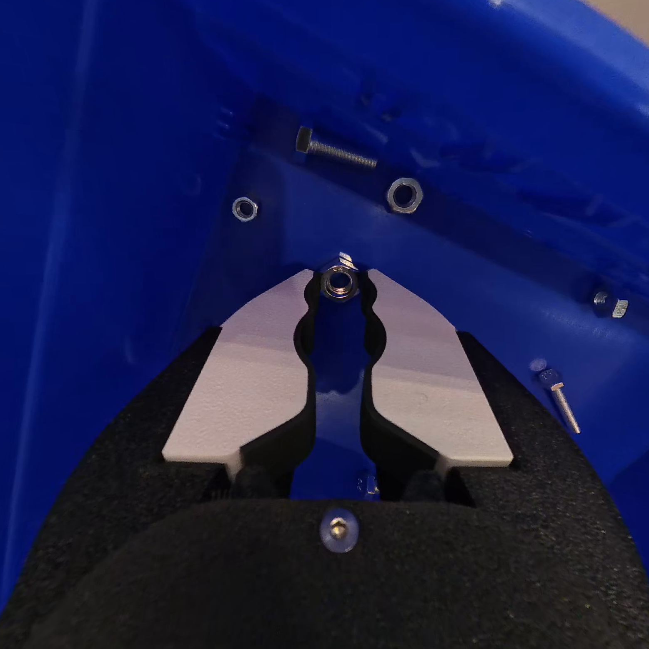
* **far object the point at column 310, row 59 vs the big nut near column 404, row 196:** The big nut near column 404, row 196.
* **depth of the thin bolt near column 565, row 407:** 17 centimeters.
* **distance camera to the blue bin near column 73, row 154:** 6 centimeters.
* **sensor-to-short bolt near column 610, row 306 distance:** 13 centimeters.
* **line length the hex nut near column 338, row 283 to the large bolt near column 334, row 153:** 5 centimeters.
* **estimated 3D distance, the short bolt near column 610, row 306 to the point at column 356, row 134:** 13 centimeters.
* **the point at column 564, row 170 vs the hex nut near column 338, row 283 nearer:** The point at column 564, row 170.
